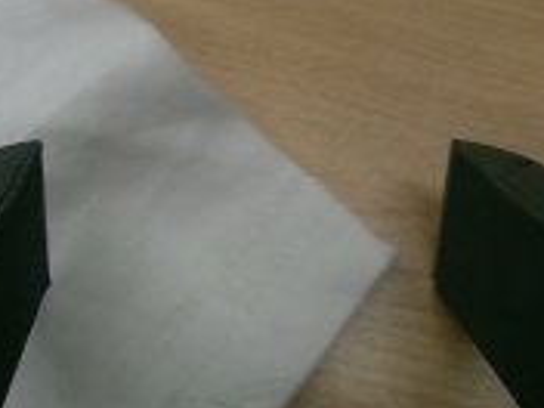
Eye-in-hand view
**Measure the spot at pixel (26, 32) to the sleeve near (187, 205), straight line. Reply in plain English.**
The actual distance between the spot at pixel (26, 32) and the sleeve near (187, 205) is close to 45 millimeters.

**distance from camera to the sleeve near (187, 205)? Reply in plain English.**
In camera coordinates, the sleeve near (187, 205) has a depth of 113 millimeters.

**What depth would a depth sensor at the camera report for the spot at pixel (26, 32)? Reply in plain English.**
The spot at pixel (26, 32) sits 119 millimeters from the camera.

